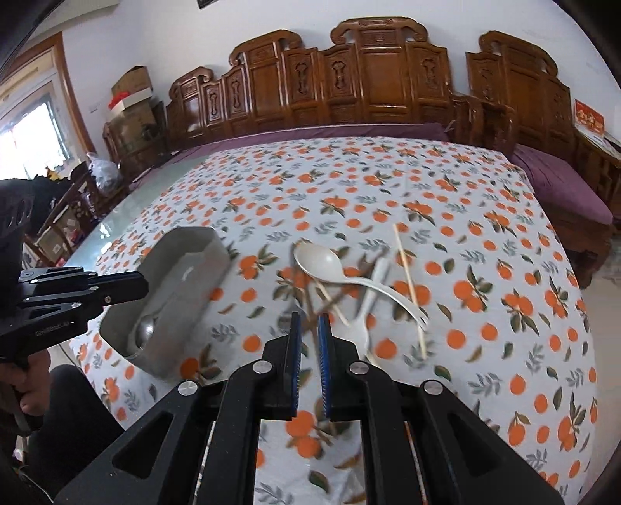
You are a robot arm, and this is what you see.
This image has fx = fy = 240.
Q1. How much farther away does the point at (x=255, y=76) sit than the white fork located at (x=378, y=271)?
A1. 34.5 inches.

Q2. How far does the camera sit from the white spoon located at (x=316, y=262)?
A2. 11.4 inches.

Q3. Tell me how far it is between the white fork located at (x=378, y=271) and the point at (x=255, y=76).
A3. 60.0 inches.

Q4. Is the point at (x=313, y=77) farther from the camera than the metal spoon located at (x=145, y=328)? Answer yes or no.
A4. Yes.

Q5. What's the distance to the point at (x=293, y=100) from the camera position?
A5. 45.8 inches.

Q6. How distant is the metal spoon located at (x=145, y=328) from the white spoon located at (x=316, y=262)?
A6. 10.1 inches.

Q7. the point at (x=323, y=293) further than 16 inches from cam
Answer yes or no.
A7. No.

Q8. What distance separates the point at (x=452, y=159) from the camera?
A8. 17.6 inches.

